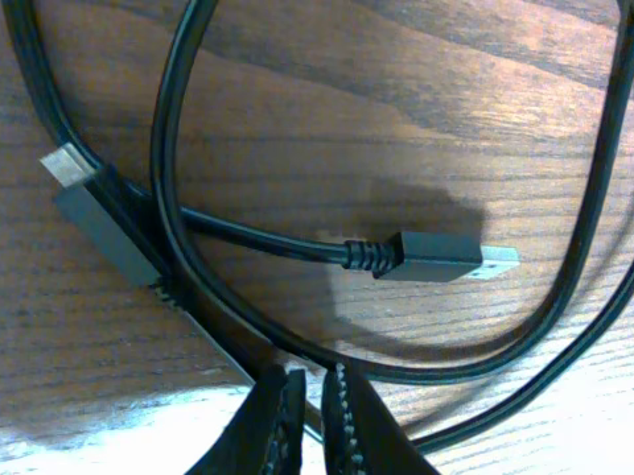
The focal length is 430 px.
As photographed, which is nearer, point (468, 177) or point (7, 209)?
point (7, 209)

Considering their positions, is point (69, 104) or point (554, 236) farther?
point (554, 236)

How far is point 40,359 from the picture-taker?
0.270ft

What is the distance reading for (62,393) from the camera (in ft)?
0.280

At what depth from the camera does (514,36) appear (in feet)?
0.339

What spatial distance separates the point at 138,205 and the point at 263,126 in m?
0.029

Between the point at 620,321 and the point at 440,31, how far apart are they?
11.2 cm

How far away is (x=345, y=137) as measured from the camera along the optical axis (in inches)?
3.70

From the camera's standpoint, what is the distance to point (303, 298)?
9.9 cm

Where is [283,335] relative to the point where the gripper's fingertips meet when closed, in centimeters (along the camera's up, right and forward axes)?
(1.2, -0.6, 0.1)

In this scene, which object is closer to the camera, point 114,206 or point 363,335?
point 114,206

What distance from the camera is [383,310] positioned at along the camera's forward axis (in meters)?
0.107

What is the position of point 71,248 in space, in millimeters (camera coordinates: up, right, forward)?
(-2, -46, 80)

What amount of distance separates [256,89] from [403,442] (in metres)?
0.068

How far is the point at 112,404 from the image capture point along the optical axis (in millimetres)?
89

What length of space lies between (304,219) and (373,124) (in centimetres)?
2.6

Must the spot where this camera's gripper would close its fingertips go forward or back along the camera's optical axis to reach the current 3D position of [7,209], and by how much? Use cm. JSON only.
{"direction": "back", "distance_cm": 2.0}

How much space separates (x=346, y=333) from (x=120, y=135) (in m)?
0.066

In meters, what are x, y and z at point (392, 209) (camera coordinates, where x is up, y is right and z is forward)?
(0.007, 0.018, 0.102)

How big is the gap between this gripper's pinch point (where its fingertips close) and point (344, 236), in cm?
3.5

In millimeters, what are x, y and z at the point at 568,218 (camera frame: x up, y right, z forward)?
(5, 72, 122)

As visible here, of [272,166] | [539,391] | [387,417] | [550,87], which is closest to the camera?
[387,417]

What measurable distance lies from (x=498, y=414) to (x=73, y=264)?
121mm

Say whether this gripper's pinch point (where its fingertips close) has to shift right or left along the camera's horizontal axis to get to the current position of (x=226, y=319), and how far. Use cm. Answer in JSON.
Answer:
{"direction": "left", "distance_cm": 1.8}

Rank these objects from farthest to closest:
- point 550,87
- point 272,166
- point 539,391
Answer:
point 539,391 > point 550,87 > point 272,166

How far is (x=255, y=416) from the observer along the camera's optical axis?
0.225 feet

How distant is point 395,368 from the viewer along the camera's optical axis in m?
0.111
